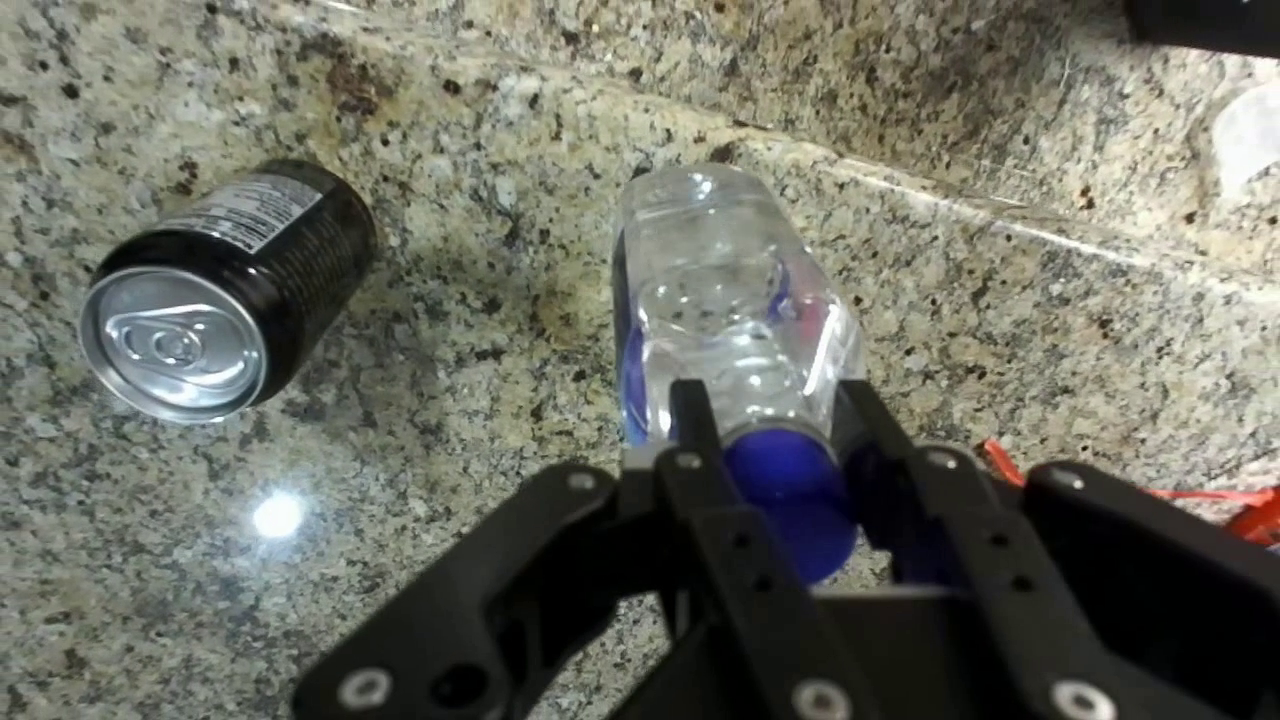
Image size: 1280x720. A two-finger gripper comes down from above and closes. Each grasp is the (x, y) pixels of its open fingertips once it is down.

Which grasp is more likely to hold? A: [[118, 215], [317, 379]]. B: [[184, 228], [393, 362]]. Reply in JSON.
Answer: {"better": "A", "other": "finger_hits_object"}

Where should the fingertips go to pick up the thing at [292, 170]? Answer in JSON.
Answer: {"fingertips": [[110, 208], [323, 385]]}

